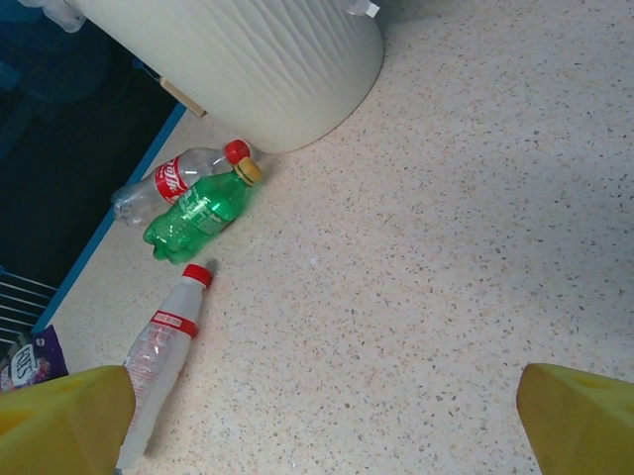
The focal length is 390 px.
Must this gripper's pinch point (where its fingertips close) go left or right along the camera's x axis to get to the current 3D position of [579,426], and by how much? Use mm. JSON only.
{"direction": "right", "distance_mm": 48}

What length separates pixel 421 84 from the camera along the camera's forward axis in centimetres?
40.1

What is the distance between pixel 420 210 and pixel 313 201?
12.3 centimetres

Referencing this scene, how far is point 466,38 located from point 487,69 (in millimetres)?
59

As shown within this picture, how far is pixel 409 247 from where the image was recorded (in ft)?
1.07

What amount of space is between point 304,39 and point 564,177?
250 millimetres

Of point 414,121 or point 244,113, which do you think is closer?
point 414,121

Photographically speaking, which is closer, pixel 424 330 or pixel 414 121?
pixel 424 330

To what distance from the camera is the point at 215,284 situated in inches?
17.43

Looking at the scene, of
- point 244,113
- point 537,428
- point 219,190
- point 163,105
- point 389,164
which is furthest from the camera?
point 163,105

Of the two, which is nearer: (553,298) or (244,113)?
(553,298)

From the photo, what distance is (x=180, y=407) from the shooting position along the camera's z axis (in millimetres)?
388

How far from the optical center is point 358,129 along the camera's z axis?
426mm

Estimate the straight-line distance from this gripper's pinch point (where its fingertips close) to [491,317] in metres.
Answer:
0.21

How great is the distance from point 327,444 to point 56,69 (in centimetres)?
69.5

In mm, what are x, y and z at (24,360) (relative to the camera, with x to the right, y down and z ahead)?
(-423, 171, 551)

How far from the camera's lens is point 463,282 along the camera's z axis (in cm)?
28.7

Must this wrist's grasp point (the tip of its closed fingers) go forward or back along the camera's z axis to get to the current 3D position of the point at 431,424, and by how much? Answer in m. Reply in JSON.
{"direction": "forward", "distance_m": 0.163}

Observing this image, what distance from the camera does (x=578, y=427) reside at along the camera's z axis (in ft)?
0.24

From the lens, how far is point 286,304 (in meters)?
0.37

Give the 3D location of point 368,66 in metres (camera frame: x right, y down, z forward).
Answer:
(0.055, -0.193, 0.425)

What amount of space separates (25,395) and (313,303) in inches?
11.29

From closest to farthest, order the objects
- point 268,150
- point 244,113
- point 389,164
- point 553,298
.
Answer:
point 553,298
point 389,164
point 244,113
point 268,150

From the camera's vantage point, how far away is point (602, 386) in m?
0.08

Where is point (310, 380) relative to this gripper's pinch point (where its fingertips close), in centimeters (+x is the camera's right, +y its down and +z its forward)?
(-0.8, 8.1, 22.8)

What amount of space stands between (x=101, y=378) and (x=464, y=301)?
250 millimetres

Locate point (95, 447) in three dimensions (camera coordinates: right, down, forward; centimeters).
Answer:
(-4.6, 4.3, 7.9)
